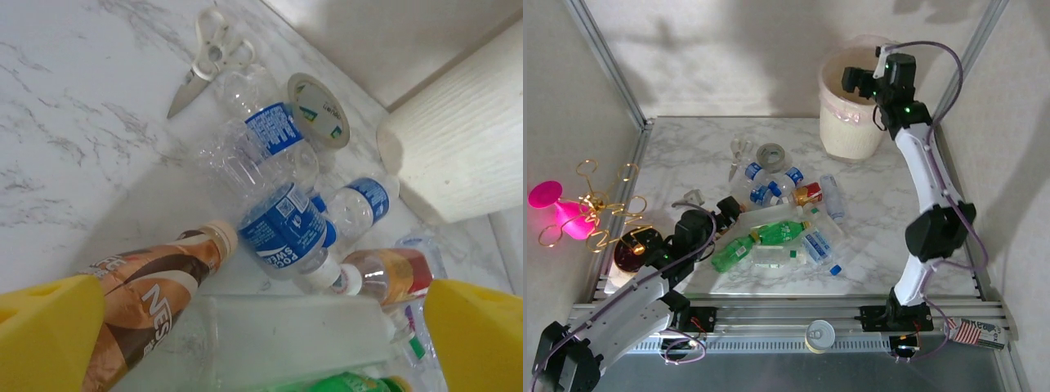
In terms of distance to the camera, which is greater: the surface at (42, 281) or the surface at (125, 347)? The surface at (42, 281).
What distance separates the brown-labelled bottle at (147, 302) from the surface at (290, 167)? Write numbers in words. One hundred seventy-seven millimetres.
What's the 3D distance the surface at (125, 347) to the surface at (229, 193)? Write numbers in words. One hundred thirty-three millimetres.
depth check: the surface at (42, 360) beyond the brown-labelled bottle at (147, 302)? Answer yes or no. No.
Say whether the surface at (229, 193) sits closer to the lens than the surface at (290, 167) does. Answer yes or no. Yes.
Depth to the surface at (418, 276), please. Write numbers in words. Three hundred thirty-three millimetres.
